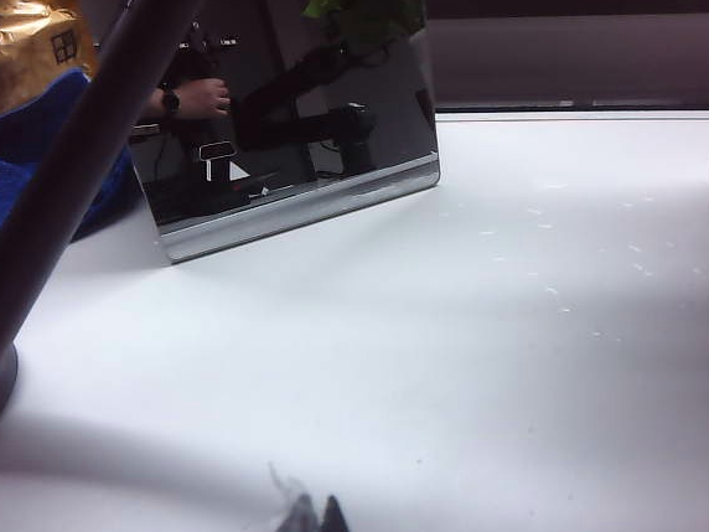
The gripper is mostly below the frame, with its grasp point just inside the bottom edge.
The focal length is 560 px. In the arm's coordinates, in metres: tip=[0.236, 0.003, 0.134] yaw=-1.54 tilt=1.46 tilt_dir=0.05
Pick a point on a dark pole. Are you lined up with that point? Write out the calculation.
Dark pole: at (50, 217)
Where the gripper would land if it went straight down: below the picture
Offset right in the picture: about -0.113 m
Offset up in the picture: about 0.133 m
Picture right, in the arm's axes = (cos(yaw), sin(yaw)) = (cos(-1.54), sin(-1.54)) = (0.031, -1.000)
Picture up, in the arm's axes = (-sin(yaw), cos(yaw)) = (1.000, 0.031)
Move = offset right * picture right + offset up * picture up = -0.113 * (0.031, -1.000) + 0.133 * (1.000, 0.031) = (0.129, 0.117) m
New position = tip + move = (0.236, 0.003) + (0.129, 0.117) = (0.365, 0.120) m
Length of the move = sqrt(0.129^2 + 0.117^2) = 0.174 m
Lined up (within 0.02 m)? 0.174 >= 0.02, so no
